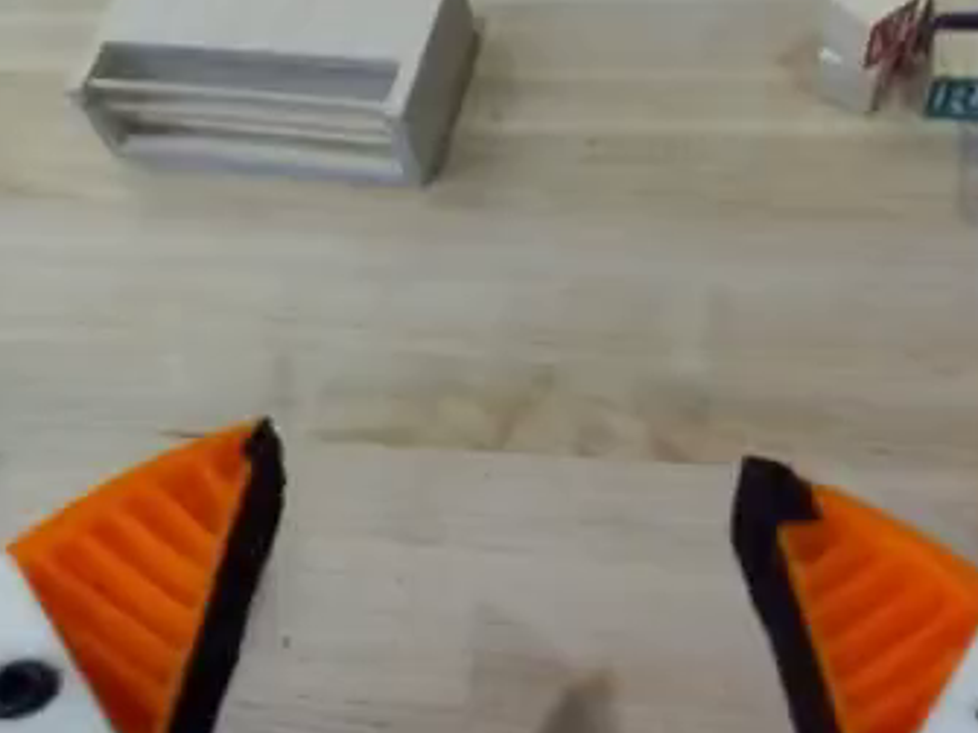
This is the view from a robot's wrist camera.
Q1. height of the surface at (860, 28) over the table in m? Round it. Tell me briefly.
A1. It's 0.05 m up.

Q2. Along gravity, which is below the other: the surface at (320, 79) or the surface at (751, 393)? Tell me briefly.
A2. The surface at (751, 393) is lower.

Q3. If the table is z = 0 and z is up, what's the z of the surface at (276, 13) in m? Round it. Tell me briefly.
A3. Its height is 0.05 m.

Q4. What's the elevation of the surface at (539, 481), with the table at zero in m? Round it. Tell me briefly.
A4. Its height is 0.00 m.

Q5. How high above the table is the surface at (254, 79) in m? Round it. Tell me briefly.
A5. Its height is 0.03 m.

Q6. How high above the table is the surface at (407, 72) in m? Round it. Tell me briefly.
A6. It's 0.05 m up.

